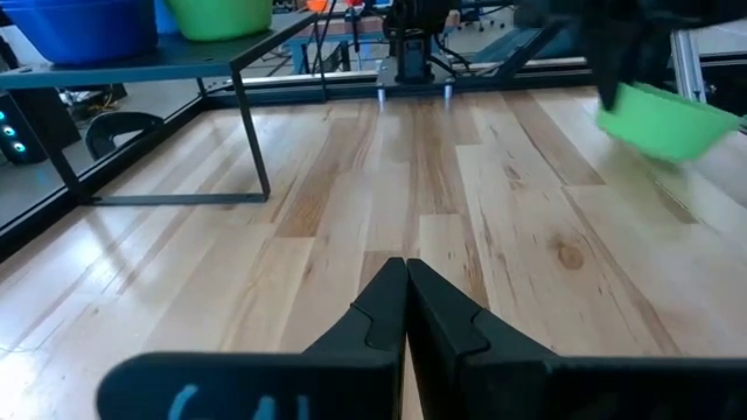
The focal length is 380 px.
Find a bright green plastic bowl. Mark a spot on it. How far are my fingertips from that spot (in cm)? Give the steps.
Where the fingertips would meet: pixel (411, 281), depth ≈ 11.0 cm
Bright green plastic bowl: pixel (211, 19), depth ≈ 37.0 cm
Ahead = object depth - fingertip depth = 37.0 - 11.0 = 26.0 cm
Right of the fingertips ≈ -17.2 cm
Down from the fingertips ≈ -21.2 cm
Straight-line distance = √(ahead² + right² + down²) = √(26.0² + (-17.2)² + (-21.2)²) = 37.7 cm
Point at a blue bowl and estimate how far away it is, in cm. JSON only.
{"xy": [89, 33], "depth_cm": 31.8}
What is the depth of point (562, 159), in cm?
40.4
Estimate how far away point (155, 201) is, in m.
0.394
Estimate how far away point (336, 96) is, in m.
0.630
